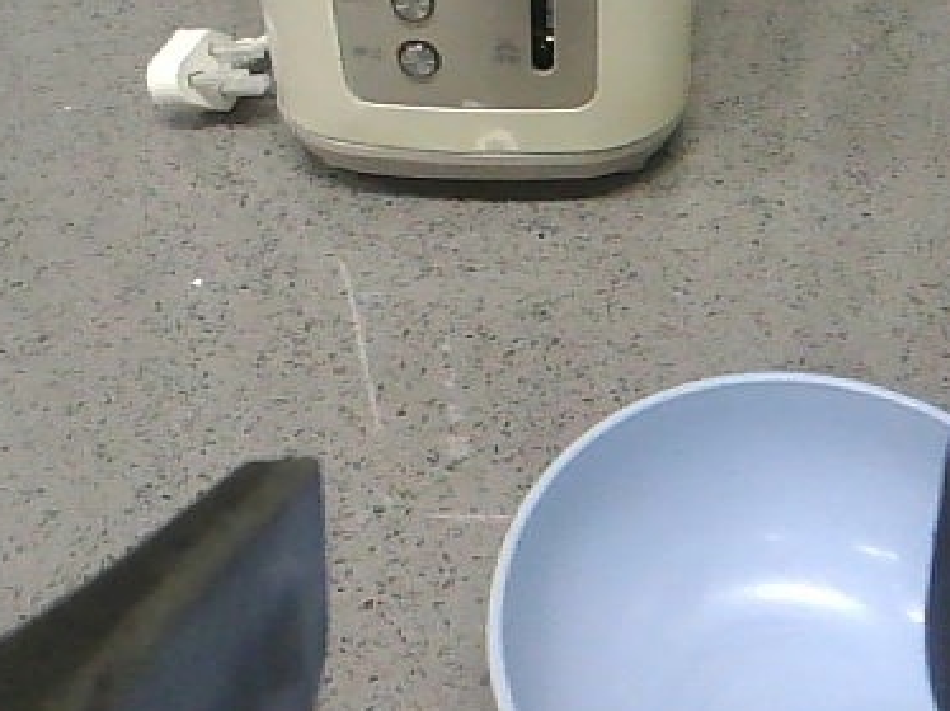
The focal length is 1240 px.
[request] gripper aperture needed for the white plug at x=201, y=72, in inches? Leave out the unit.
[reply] 1.4
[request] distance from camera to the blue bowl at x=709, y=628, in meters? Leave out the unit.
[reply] 0.308
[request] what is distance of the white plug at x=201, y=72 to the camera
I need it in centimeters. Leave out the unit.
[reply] 47.1
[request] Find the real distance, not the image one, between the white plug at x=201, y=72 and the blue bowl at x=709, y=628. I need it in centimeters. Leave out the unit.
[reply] 29.0
